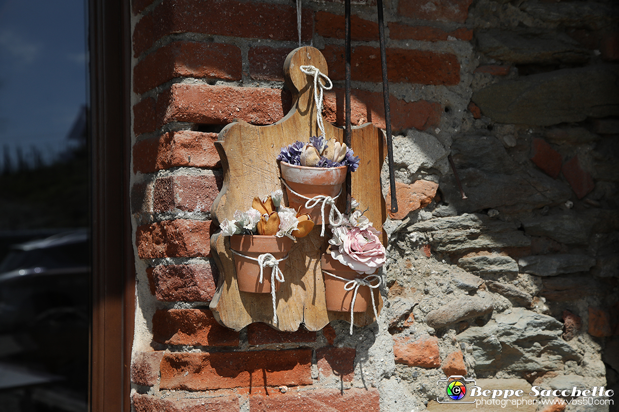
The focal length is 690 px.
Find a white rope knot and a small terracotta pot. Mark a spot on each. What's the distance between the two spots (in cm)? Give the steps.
White rope knot: pixel (274, 273), depth ≈ 105.7 cm
Small terracotta pot: pixel (312, 185), depth ≈ 106.1 cm
Gap in the image plane ≈ 14.6 cm
Depth gap = 106.1 − 105.7 = 0.4 cm
Distance = √(gap in the image plane² + depth gap²) = √(14.6² + 0.4²) = 14.6 cm
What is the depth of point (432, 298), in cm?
125.1
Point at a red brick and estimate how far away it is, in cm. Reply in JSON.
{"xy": [235, 369], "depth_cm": 111.7}
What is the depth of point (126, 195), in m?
1.265
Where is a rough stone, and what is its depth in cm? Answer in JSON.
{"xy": [519, 343], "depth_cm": 128.7}
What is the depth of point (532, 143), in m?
1.333
